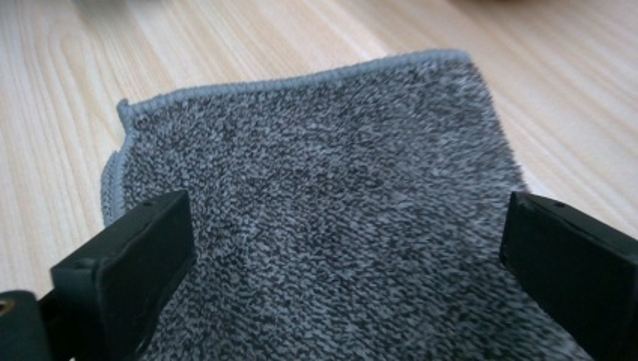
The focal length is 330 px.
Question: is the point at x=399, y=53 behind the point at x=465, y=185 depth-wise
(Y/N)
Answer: Y

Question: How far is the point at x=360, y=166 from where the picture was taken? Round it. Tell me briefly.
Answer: Roughly 12 cm from the viewpoint.

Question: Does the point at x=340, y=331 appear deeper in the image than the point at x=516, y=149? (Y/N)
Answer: N

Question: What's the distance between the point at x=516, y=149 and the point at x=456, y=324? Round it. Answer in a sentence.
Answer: The distance is about 8 cm.

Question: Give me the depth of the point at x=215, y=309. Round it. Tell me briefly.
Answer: 9 cm or so.

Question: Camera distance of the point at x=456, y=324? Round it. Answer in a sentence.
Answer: The point at x=456, y=324 sits about 8 cm away.

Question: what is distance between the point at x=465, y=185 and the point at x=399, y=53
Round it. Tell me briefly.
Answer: About 8 cm.

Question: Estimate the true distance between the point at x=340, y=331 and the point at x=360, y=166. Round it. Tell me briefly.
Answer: Roughly 6 cm.

